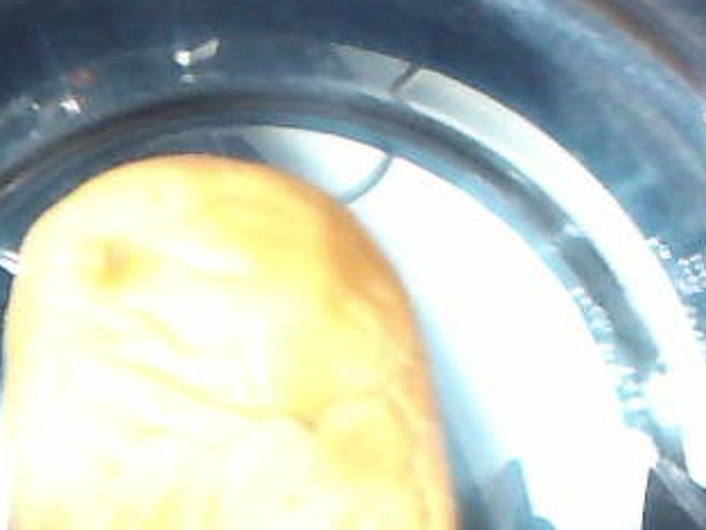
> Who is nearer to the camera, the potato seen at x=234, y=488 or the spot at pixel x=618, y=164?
The potato seen at x=234, y=488 sits closer.
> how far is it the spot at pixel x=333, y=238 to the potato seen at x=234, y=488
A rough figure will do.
Looks like 3 cm.
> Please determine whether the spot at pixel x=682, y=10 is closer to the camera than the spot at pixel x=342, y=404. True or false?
False
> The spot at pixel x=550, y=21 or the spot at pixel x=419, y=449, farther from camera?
The spot at pixel x=550, y=21.
